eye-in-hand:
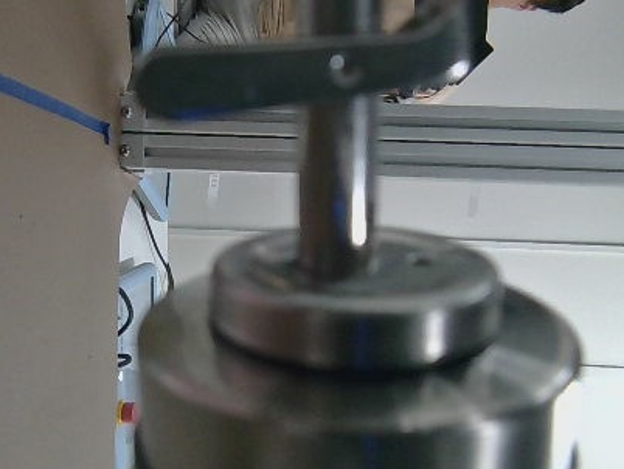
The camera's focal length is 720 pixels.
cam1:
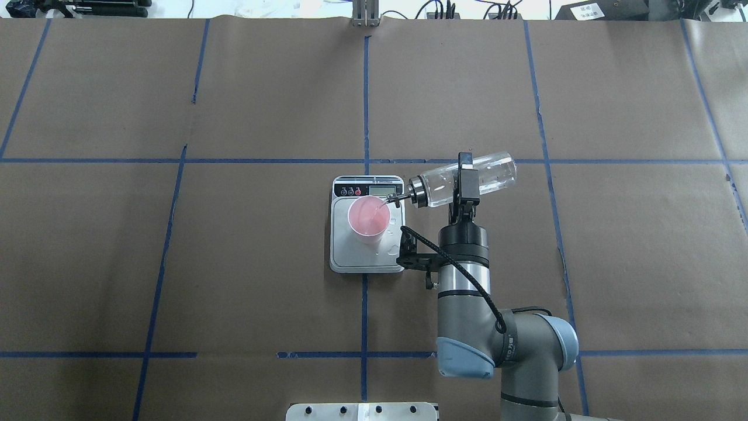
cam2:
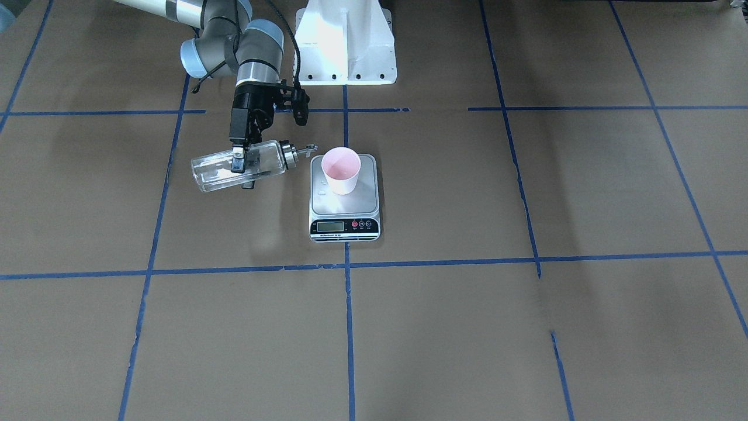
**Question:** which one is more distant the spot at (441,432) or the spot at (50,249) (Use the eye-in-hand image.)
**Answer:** The spot at (50,249).

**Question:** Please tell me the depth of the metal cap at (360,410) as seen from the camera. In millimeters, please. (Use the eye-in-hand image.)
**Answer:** Around 148 millimeters.

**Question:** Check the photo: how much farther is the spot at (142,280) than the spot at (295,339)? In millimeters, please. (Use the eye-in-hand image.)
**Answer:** 869 millimeters.

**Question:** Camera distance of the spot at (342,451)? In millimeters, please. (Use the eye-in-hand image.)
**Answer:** I'd estimate 144 millimeters.

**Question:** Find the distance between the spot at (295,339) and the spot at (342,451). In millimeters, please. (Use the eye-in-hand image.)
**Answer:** Approximately 27 millimeters.

